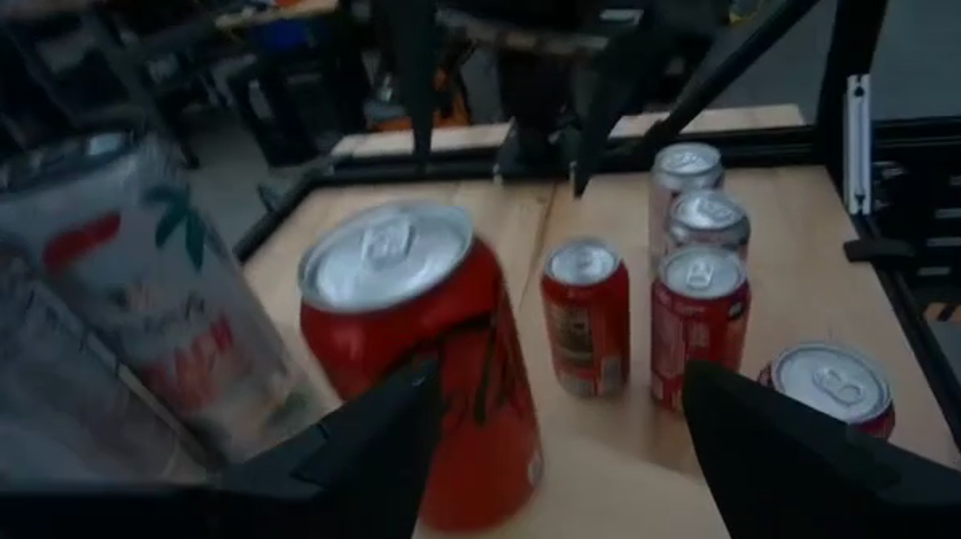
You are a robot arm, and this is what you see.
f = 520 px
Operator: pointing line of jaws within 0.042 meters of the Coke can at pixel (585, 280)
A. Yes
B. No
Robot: B
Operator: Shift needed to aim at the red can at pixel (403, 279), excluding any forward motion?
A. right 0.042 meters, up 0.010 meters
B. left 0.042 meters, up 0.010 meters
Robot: B
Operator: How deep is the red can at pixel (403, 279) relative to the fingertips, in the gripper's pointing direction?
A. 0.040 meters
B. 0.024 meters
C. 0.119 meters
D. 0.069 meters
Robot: A
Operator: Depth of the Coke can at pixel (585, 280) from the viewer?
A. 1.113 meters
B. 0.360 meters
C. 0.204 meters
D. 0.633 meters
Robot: B
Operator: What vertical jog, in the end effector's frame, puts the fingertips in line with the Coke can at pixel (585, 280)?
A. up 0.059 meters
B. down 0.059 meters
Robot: B
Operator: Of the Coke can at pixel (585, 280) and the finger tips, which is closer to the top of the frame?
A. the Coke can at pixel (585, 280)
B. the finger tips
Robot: A
